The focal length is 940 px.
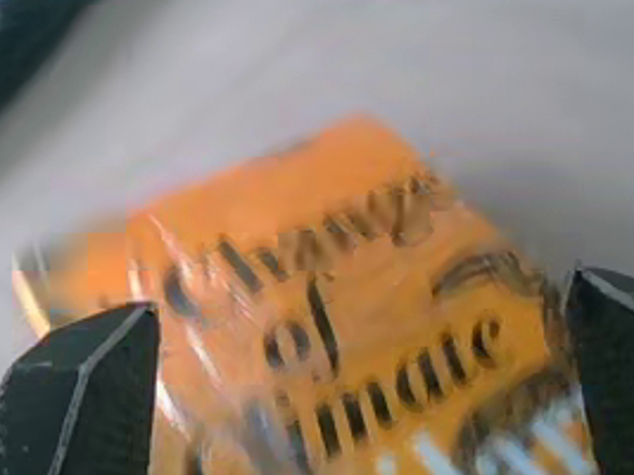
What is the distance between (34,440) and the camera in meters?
0.069

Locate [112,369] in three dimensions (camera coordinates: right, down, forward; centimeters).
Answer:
(-1.8, 1.2, 8.2)

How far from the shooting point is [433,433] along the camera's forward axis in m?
0.194

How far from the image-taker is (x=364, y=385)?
0.659 feet

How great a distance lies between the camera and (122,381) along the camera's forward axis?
3.34 inches

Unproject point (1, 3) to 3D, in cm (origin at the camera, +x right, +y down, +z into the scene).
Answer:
(-12.2, -9.1, 36.1)

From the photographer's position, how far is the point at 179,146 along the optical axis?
12.73 inches

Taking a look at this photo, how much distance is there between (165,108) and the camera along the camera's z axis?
34.2 centimetres

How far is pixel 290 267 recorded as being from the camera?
22.0 centimetres

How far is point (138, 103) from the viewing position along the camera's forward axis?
0.346 metres

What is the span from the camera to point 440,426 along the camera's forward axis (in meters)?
0.195

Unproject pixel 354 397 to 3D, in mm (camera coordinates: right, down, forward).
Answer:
(8, 34, 199)
